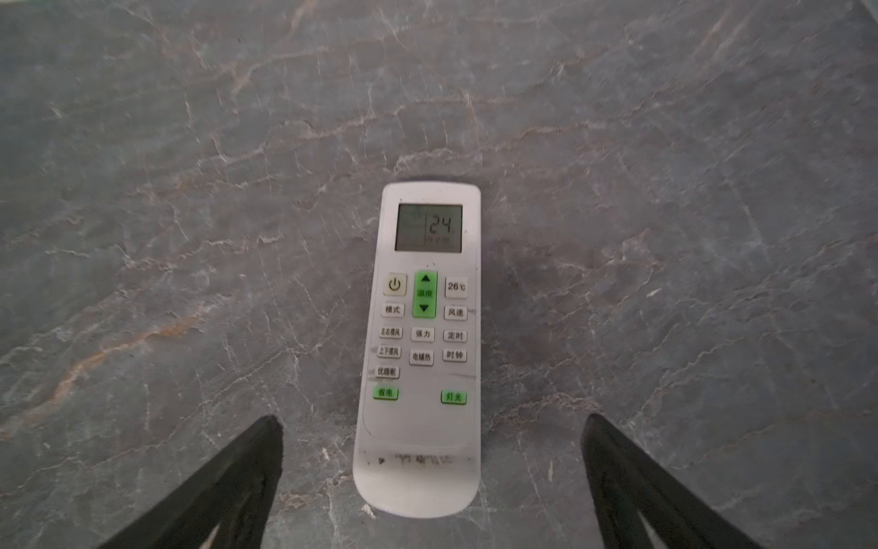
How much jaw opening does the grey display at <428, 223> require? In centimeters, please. Something like 3.5cm.
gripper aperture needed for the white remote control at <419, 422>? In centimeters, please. Maybe 5.5cm.
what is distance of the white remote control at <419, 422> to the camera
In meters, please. The white remote control at <419, 422> sits about 0.139m away.
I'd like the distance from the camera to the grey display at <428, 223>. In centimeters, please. Somewhere near 16.7cm.
